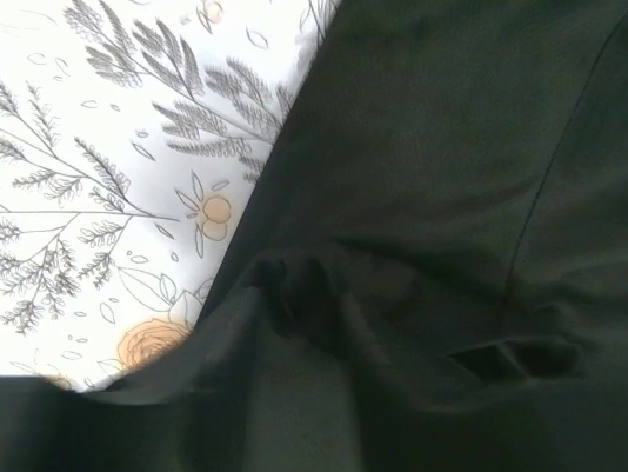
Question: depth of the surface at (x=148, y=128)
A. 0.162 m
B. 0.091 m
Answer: A

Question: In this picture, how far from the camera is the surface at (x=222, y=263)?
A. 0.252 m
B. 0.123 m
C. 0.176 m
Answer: C

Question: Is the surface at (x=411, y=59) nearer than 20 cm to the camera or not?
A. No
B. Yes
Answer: B

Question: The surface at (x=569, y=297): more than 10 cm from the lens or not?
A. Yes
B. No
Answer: A

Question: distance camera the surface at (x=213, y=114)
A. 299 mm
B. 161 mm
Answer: B

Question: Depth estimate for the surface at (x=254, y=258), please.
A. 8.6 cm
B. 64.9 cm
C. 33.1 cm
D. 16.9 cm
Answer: D

